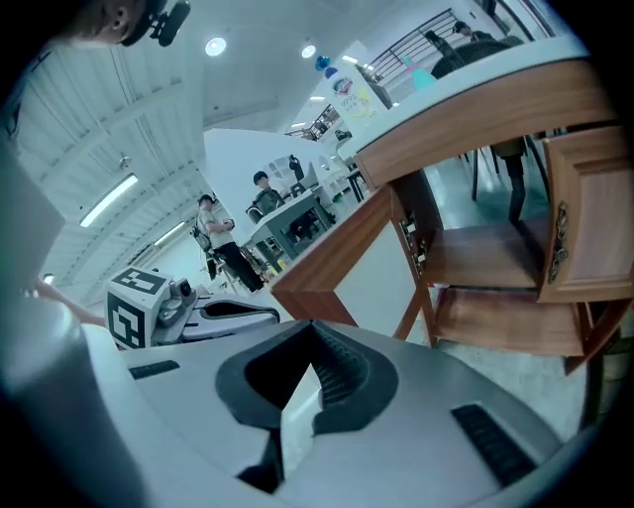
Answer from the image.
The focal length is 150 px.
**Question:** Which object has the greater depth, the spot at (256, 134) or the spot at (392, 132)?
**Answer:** The spot at (256, 134)

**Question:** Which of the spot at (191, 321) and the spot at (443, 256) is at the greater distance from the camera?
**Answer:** The spot at (443, 256)

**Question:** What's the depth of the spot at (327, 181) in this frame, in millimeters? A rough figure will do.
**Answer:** 4360 mm

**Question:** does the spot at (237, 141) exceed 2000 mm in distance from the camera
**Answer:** Yes

